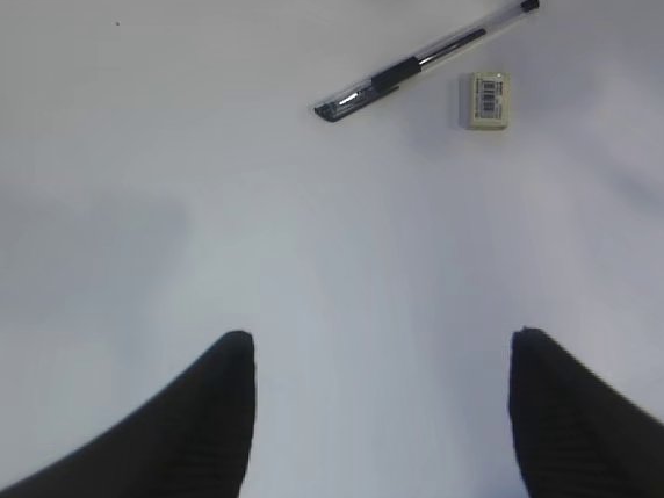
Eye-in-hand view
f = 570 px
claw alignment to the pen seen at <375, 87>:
Left: 0.2 centimetres and up: 2.5 centimetres.
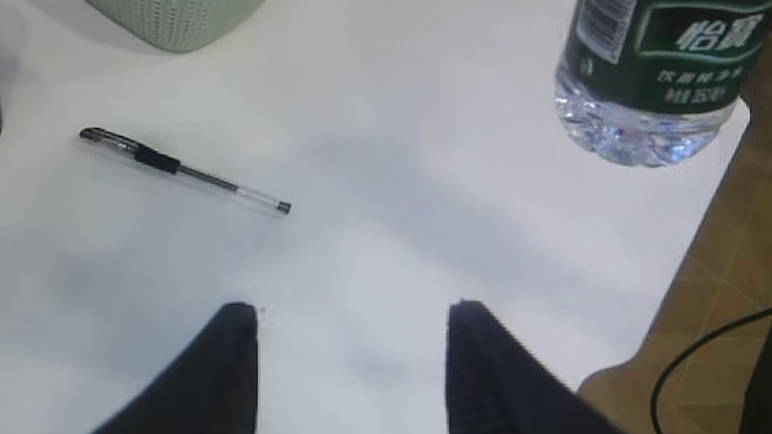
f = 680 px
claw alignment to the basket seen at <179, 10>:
Left: 12.1 centimetres and up: 0.5 centimetres.
